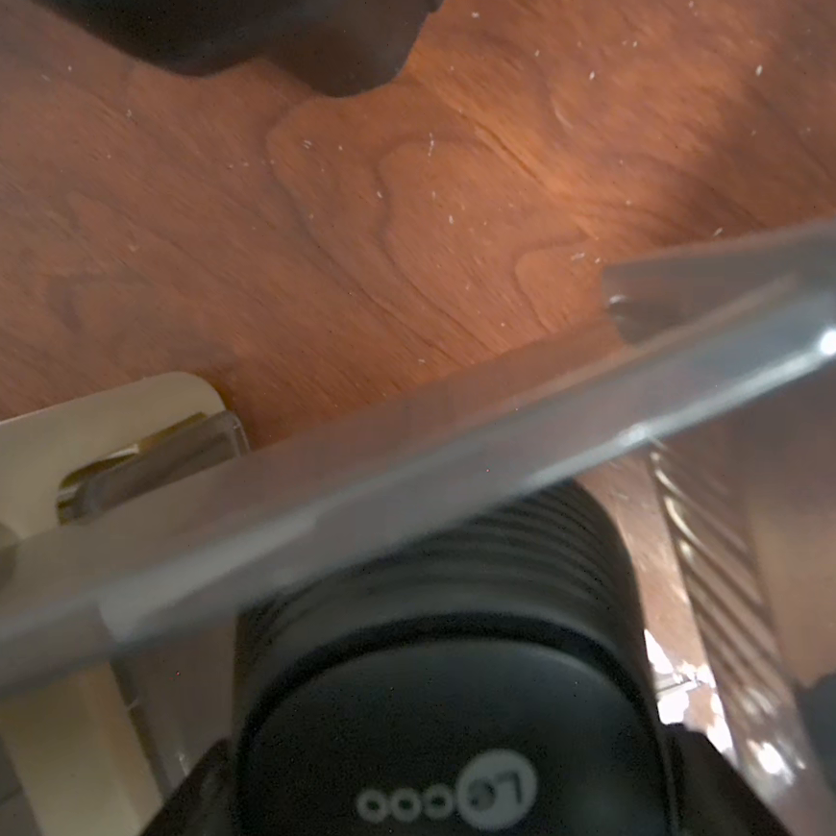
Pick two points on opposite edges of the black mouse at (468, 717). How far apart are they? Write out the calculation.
Actual size ~ 5.3 cm
Opposite edges: (239, 720), (657, 716)
Size in pixels = sqrt((657 - 239)**2 + (720 - 716)**2) = 418 px
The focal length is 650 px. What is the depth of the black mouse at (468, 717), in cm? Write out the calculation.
Distance = focal length * actual size / size in pixels = 650 * 5.3 / 418 = 8.2 cm
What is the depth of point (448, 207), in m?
0.178
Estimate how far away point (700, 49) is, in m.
0.167
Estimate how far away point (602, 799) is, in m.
0.079
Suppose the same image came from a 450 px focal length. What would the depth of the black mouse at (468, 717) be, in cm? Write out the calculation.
Distance = focal length * actual size / size in pixels = 450 * 5.3 / 418 = 5.7 cm
